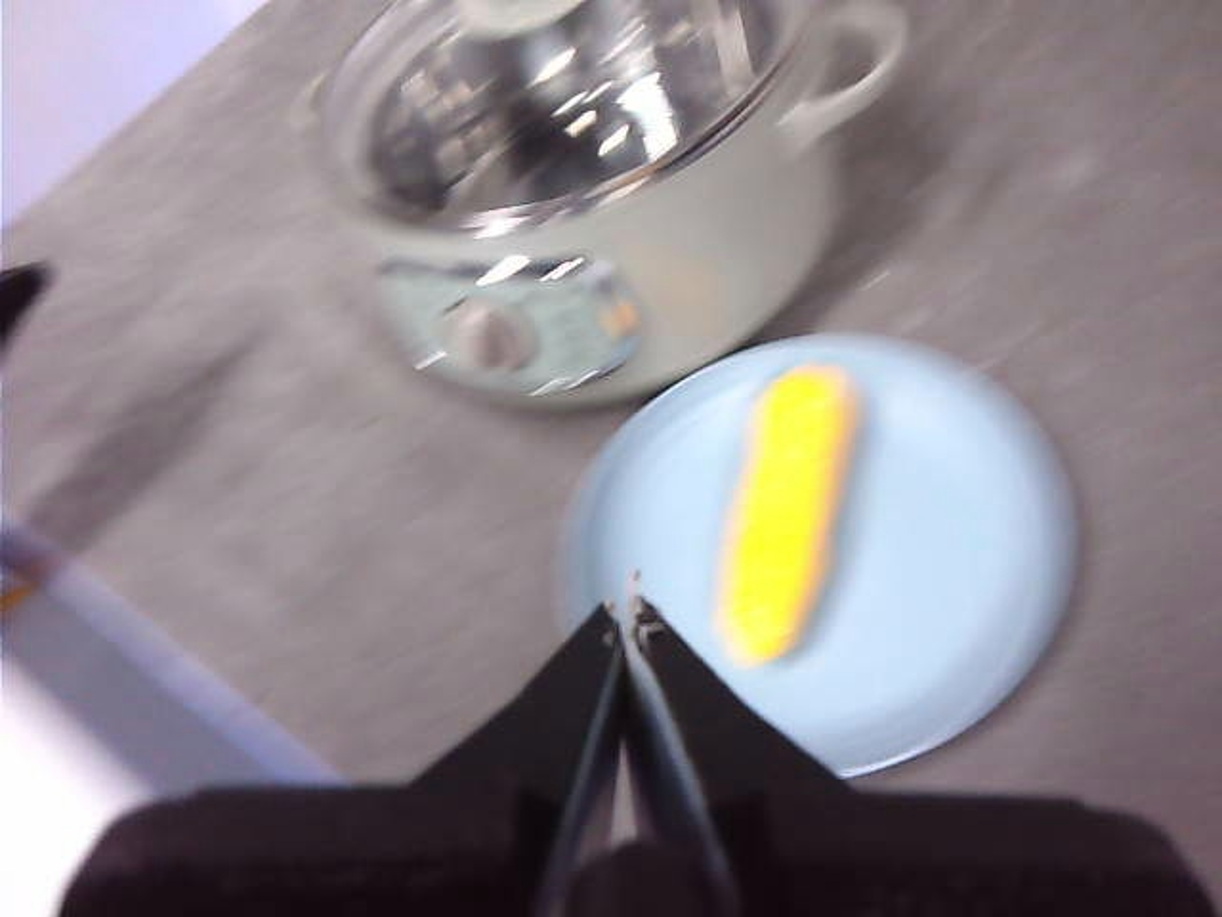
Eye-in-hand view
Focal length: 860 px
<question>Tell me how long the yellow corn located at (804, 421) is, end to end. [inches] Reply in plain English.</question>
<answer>The longest side of the yellow corn located at (804, 421) is approximately 5.3 inches.</answer>
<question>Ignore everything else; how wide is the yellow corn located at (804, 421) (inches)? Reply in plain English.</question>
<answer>The yellow corn located at (804, 421) measures 1.6 inches across.</answer>
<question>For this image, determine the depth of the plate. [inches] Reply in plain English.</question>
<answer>The plate is at a depth of 13.6 inches.</answer>
